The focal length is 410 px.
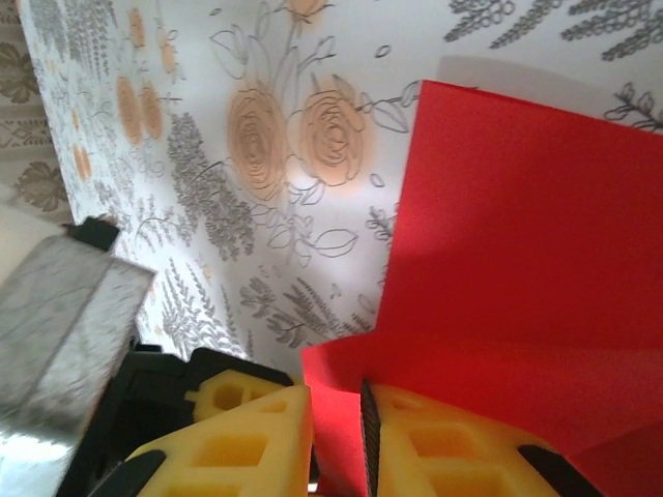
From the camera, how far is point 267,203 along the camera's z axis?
0.484 feet

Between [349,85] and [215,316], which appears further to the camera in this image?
[215,316]

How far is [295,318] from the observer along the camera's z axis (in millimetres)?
153

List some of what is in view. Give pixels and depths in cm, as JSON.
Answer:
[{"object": "paper", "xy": [518, 229], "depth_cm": 6.9}, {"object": "table", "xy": [207, 206], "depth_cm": 19.0}]

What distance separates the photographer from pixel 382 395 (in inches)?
3.22

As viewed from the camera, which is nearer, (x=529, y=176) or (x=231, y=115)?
(x=529, y=176)

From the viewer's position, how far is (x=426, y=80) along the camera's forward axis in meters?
0.08

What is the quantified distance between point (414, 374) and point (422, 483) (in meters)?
0.03

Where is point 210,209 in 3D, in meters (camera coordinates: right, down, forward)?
(-0.058, -0.018, 0.188)

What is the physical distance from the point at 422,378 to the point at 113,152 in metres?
0.30

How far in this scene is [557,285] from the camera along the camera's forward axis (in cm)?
6.7

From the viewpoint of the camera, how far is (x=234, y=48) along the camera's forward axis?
13.8cm

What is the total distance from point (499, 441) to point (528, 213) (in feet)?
0.12

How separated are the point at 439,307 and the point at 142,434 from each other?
0.353 ft

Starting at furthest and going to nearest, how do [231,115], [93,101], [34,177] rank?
[34,177]
[93,101]
[231,115]

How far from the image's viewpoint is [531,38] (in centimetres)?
6.8

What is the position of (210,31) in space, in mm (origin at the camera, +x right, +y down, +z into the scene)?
(-46, -80, 147)

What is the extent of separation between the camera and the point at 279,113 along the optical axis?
12.8 centimetres
